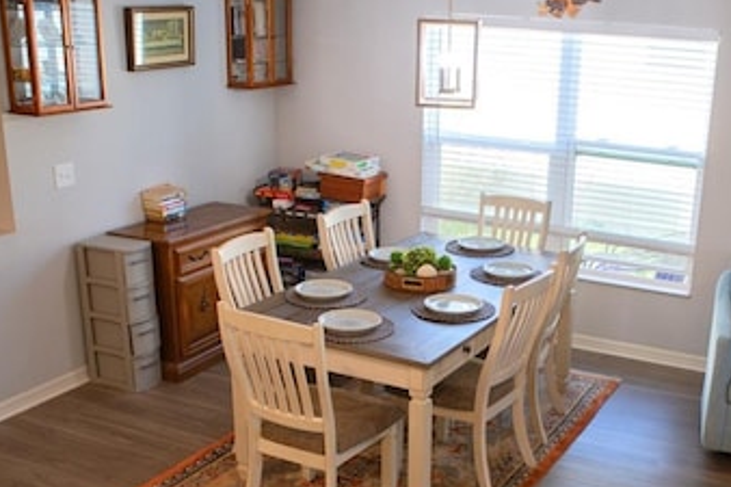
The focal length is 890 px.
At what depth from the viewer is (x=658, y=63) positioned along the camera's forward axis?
526 cm

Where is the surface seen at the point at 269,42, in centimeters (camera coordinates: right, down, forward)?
(-62, -133, 626)

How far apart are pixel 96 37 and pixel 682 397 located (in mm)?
3780

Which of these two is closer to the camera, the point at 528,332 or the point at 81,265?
the point at 528,332

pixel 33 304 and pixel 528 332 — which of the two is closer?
pixel 528 332

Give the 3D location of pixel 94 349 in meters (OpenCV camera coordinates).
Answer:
(-1.50, 0.61, 5.24)

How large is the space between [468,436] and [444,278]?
2.93ft

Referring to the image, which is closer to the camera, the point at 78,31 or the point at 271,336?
the point at 271,336

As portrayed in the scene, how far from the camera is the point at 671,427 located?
4610mm

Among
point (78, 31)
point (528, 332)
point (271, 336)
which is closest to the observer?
point (271, 336)

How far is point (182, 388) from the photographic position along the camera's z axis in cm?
520

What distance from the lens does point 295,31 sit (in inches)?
255

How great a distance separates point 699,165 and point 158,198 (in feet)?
10.6

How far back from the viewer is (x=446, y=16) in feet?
19.1

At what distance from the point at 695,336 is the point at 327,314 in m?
2.71

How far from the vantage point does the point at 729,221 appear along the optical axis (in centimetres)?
516

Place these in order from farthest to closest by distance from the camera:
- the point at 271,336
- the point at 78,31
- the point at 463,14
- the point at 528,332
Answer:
the point at 463,14
the point at 78,31
the point at 528,332
the point at 271,336

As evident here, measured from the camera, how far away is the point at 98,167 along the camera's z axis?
207 inches

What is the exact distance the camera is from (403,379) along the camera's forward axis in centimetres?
352

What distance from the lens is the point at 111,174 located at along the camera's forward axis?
17.5ft

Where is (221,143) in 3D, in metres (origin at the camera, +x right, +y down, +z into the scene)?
(-0.93, -0.64, 6.16)

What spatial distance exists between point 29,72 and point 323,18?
2.24 metres

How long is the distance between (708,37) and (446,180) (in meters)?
1.95
